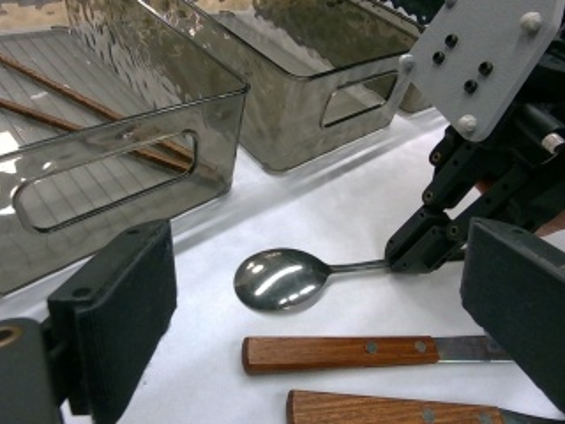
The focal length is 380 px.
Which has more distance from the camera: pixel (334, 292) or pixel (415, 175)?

Farther: pixel (415, 175)

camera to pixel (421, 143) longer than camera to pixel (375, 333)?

yes

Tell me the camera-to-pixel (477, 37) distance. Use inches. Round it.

It's about 5 inches away.

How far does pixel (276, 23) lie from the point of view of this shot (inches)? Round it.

17 inches.

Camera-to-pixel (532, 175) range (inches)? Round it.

I'd estimate 6 inches.

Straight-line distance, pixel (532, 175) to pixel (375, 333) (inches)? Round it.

I'd say 4 inches.

